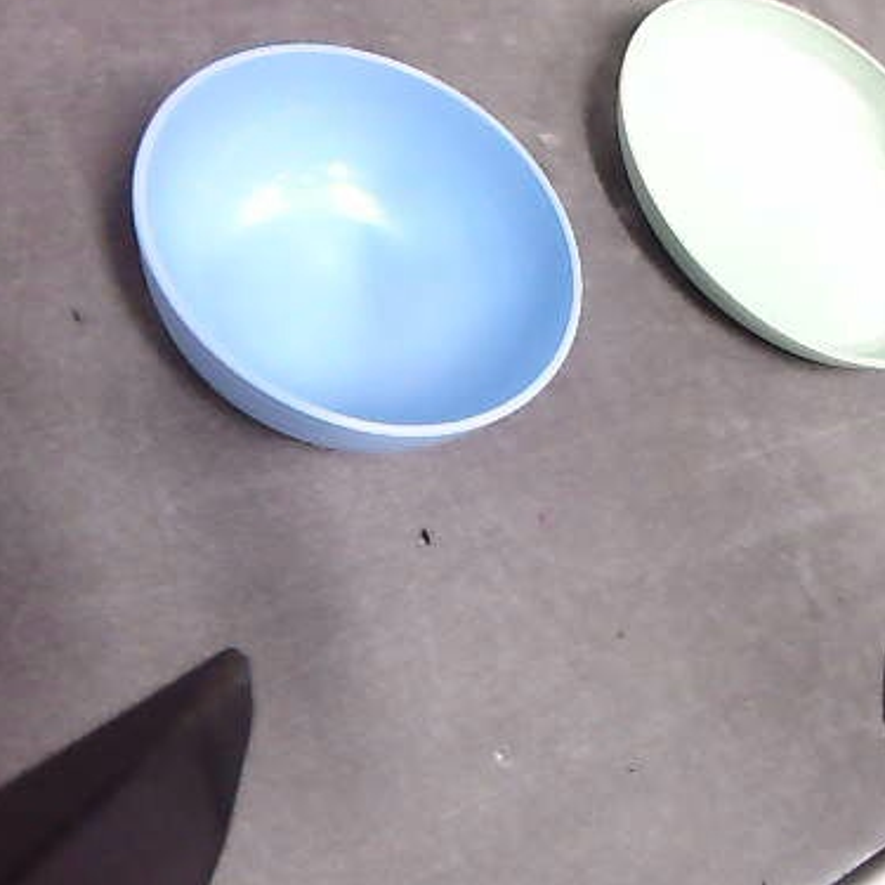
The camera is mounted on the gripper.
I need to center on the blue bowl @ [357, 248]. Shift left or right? left
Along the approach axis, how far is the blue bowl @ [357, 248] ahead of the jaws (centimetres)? 26.4
